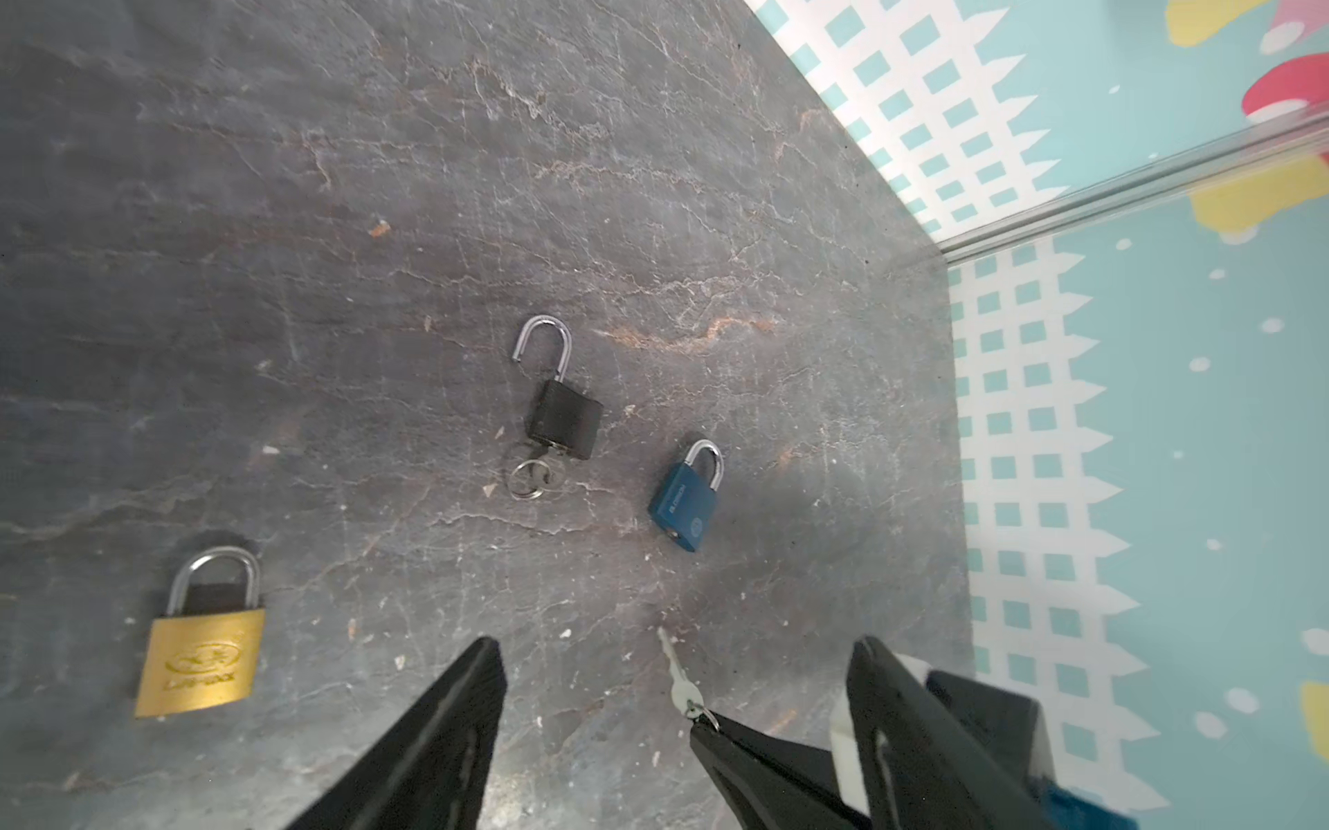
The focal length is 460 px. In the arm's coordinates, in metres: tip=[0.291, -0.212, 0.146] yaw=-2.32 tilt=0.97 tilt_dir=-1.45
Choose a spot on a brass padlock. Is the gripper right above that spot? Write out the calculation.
Brass padlock: pixel (201, 661)
Where the gripper would land: (441, 588)
Error right in the picture ≈ -0.068 m
Error up in the picture ≈ -0.011 m
Picture right, in the arm's axes = (cos(yaw), sin(yaw)) = (cos(-2.32), sin(-2.32)) = (-0.681, -0.732)
Picture up, in the arm's axes = (-sin(yaw), cos(yaw)) = (0.732, -0.681)
Move = error right × picture right + error up × picture up = -0.068 × (-0.681, -0.732) + (-0.011) × (0.732, -0.681) = (0.038, 0.057) m
Goal = tip + move = (0.291, -0.212) + (0.038, 0.057) = (0.329, -0.155) m
Length of the move = √(0.038² + 0.057²) = 0.069 m
Lined up (within 0.02 m)? 0.069 ≥ 0.02, so no
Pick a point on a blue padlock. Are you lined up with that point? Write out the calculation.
Blue padlock: pixel (684, 503)
Where the gripper would land: (441, 588)
Error right in the picture ≈ 0.124 m
Error up in the picture ≈ 0.032 m
Picture right, in the arm's axes = (cos(yaw), sin(yaw)) = (cos(-2.32), sin(-2.32)) = (-0.681, -0.732)
Picture up, in the arm's axes = (-sin(yaw), cos(yaw)) = (0.732, -0.681)
Move = error right × picture right + error up × picture up = 0.124 × (-0.681, -0.732) + 0.032 × (0.732, -0.681) = (-0.061, -0.113) m
Goal = tip + move = (0.291, -0.212) + (-0.061, -0.113) = (0.230, -0.325) m
Length of the move = √((-0.061)² + (-0.113)²) = 0.128 m
Lined up (within 0.02 m)? 0.128 ≥ 0.02, so no
